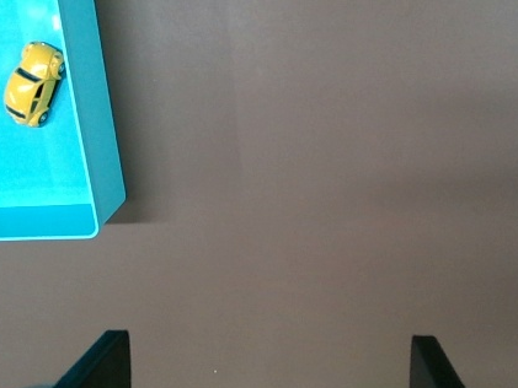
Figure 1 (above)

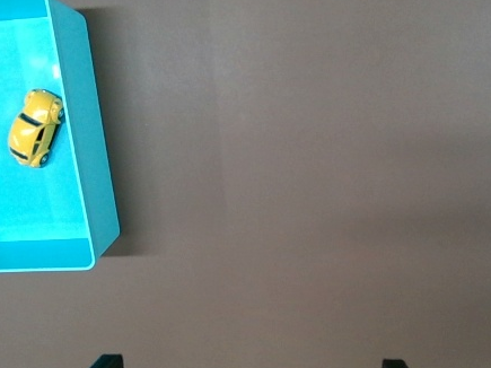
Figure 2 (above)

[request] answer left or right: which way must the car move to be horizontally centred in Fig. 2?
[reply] Right
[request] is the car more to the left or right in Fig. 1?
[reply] Left
